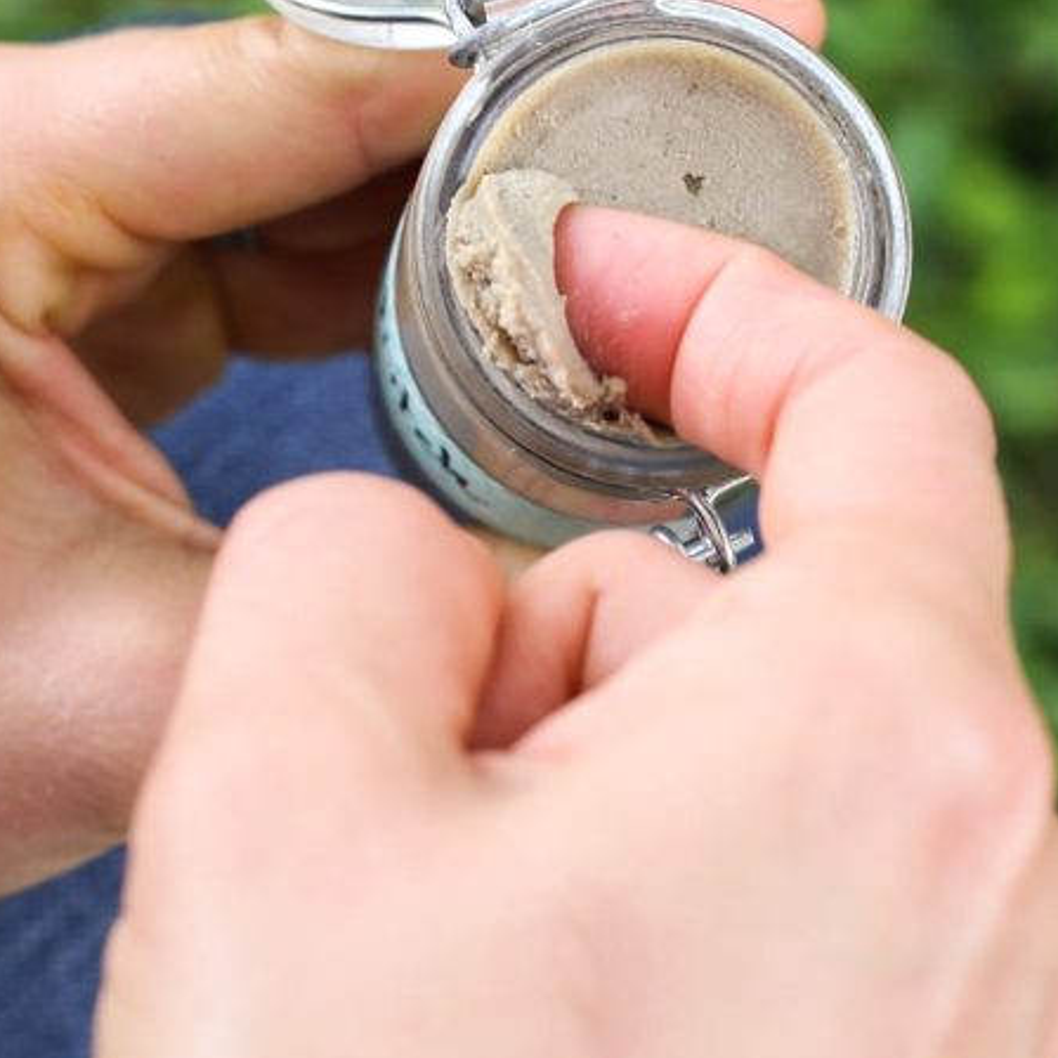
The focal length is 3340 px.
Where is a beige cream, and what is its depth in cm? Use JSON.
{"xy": [641, 164], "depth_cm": 34.6}
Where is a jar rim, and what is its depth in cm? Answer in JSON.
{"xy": [471, 126], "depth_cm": 34.2}
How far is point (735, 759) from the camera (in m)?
0.282
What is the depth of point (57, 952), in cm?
41.3
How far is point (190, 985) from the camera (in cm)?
27.8
